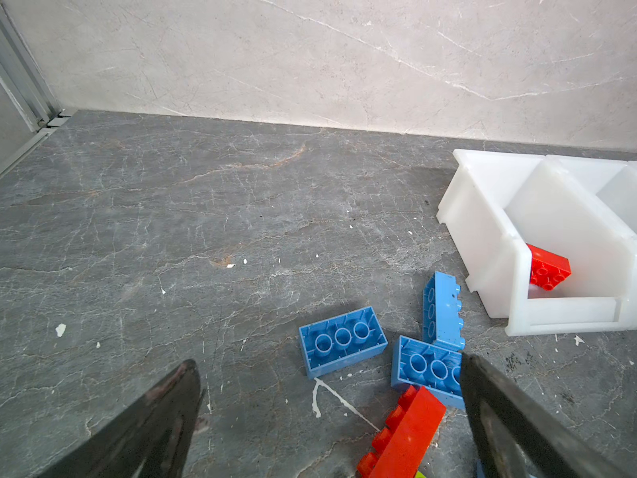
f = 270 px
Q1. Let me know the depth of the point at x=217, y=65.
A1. ~0.414 metres

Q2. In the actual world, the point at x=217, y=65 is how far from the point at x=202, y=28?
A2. ~0.045 metres

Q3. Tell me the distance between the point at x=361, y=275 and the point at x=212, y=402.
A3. ~0.158 metres

